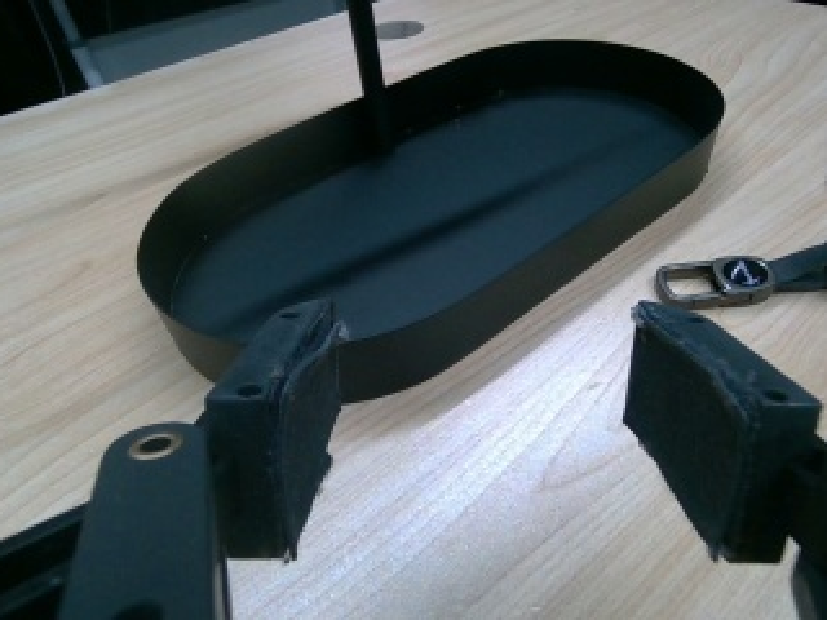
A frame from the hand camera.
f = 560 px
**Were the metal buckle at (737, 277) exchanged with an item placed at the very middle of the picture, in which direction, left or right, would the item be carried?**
right

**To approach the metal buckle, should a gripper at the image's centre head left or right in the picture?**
right

